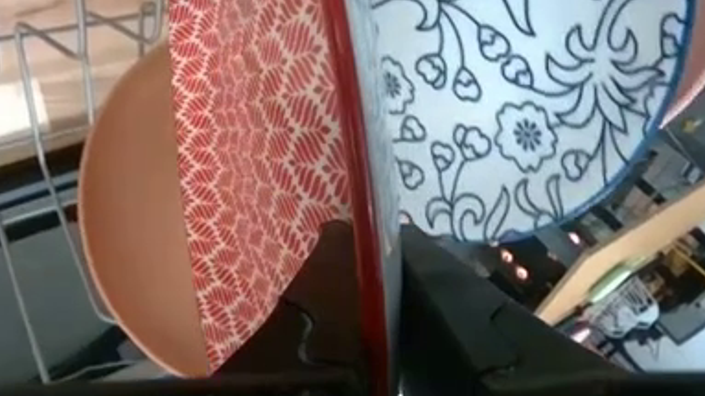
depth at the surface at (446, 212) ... 25 cm
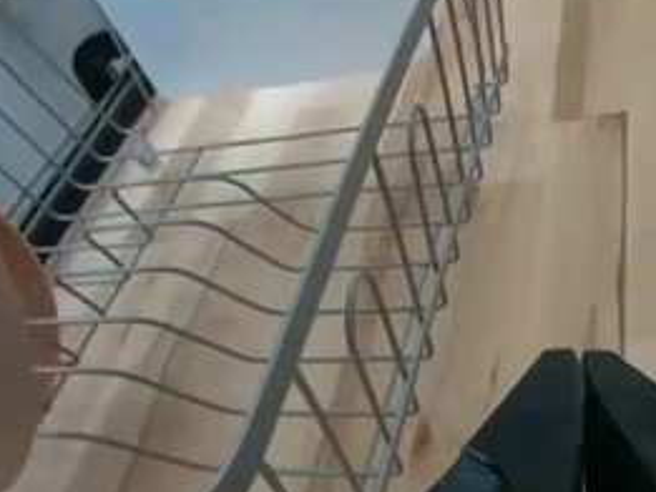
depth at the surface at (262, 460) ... 19 cm
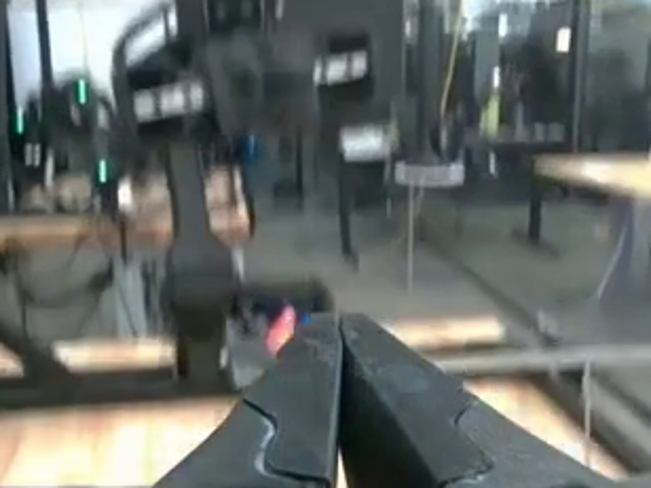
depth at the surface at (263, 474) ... 6 cm
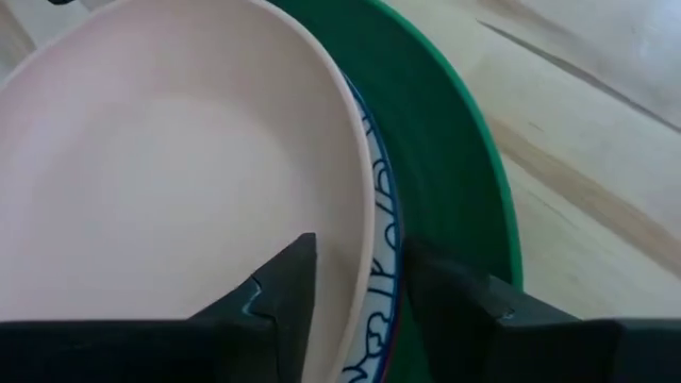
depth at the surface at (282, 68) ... 13 cm
